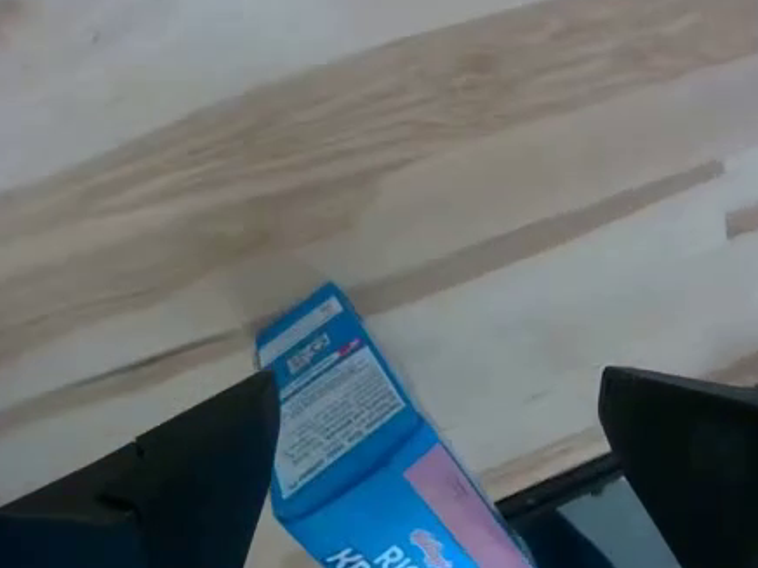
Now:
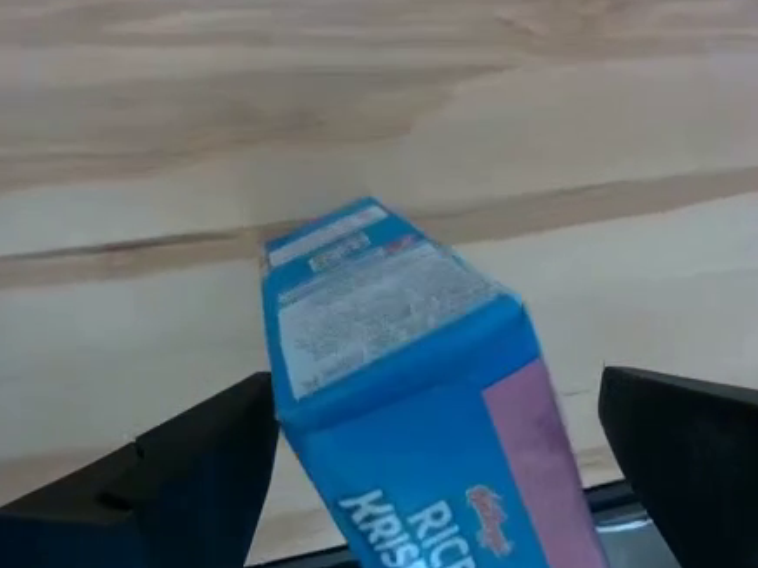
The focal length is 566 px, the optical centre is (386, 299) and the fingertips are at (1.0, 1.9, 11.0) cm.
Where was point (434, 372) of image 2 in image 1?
[369, 467]
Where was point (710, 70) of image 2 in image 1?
[594, 118]
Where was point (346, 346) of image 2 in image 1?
[312, 453]
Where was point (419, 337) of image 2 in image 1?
[356, 443]
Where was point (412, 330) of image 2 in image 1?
[352, 438]
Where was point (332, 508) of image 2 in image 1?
[322, 562]
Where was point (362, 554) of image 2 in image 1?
out of view
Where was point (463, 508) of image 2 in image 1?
[409, 546]
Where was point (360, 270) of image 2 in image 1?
[321, 374]
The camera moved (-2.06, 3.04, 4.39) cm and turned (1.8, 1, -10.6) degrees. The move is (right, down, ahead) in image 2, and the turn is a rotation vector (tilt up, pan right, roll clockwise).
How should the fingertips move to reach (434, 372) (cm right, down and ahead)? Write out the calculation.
Match in image 1: (369, 467)
Lens distortion: small
Corrected for the turn = (369, 467) rotated by (-1.8, -1, 10.6) degrees = (326, 480)
Parallax in x = 326 - 434 = -108 px
Pixels from centre = 326 - 386 = -60 px
Depth = (focal length · move right - pixels from centre · move ahead) / parallax = (566 · (-2.06) - (-60) · 4.39) / (-108) = (-1165.96 - (-263.4)) / (-108) = -902.56 / (-108) = 8.4 cm
Right of the camera = (x - centre x) · depth / focal length = (434 - 386) · 8.4 / 566 = 0.7 cm
Down from the camera = (y - centre y) · depth / focal length = (372 - 299) · 8.4 / 566 = 1.1 cm
From the fingertips = (right, down, depth) - fingertips = (0.7, 1.1, 8.4) - (1.0, 1.9, 11.0) = (-0.3, -0.8, -2.6) cm
Between the fingers? maybe
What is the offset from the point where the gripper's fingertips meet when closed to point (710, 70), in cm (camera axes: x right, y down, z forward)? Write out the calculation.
Match in image 1: (594, 118)
Lens distortion: small
Corrected for the turn = (594, 118) rotated by (-1.8, -1, 10.6) degrees = (609, 178)
Parallax in y = 178 - 70 = 108 px
Pixels from centre = 178 - 299 = -121 px
Depth = (focal length · move down - pixels from centre · move ahead) / parallax = (566 · 3.04 - (-121) · 4.39) / 108 = (1720.64 - (-531.19)) / 108 = 2251.83 / 108 = 20.9 cm
Right of the camera ≈ 12.2 cm
Down from the camera ≈ -8.6 cm
From the fingertips = (right, down, depth) - fingertips = (12.2, -8.6, 20.9) - (1.0, 1.9, 11.0) = (11.2, -10.5, 9.9) cm
Between the fingers? no
